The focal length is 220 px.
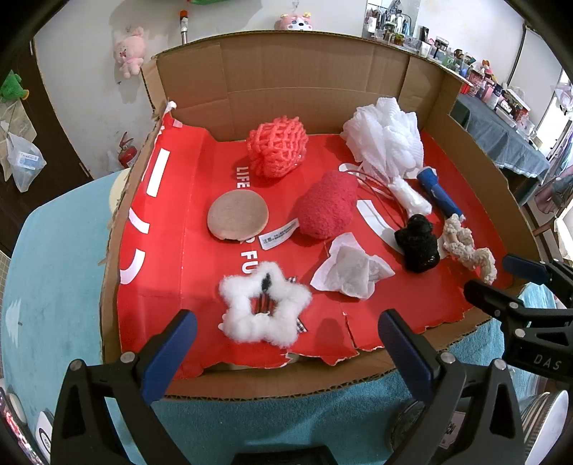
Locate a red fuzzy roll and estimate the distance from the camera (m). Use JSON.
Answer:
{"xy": [328, 204], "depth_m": 0.156}

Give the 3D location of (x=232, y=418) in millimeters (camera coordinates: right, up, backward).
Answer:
(-38, -118, -115)

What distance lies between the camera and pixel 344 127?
22.0 centimetres

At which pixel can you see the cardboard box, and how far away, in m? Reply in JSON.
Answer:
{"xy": [322, 89], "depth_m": 0.201}

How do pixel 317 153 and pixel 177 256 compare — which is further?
pixel 317 153

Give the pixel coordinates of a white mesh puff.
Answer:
(385,134)

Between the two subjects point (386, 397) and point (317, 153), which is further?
point (317, 153)

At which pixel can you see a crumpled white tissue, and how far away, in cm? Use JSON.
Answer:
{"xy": [353, 268], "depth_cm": 14.5}

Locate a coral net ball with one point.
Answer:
[278, 147]

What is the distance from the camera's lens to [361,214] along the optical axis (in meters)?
0.19

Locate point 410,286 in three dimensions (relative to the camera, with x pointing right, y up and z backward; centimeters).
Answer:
(10.4, -3.2, -16.2)

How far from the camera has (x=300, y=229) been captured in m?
0.17

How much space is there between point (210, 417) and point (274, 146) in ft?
0.70

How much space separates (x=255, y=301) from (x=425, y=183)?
0.22m

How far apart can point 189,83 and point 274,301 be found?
23.0 cm

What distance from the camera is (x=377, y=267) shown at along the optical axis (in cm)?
14.6

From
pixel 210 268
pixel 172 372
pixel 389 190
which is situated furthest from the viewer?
pixel 389 190

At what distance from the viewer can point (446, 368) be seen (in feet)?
0.18

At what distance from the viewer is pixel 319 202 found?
0.517 feet

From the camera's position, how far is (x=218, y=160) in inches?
8.85

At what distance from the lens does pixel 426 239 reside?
15.0 centimetres

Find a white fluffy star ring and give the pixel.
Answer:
(263,308)

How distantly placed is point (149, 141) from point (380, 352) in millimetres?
244
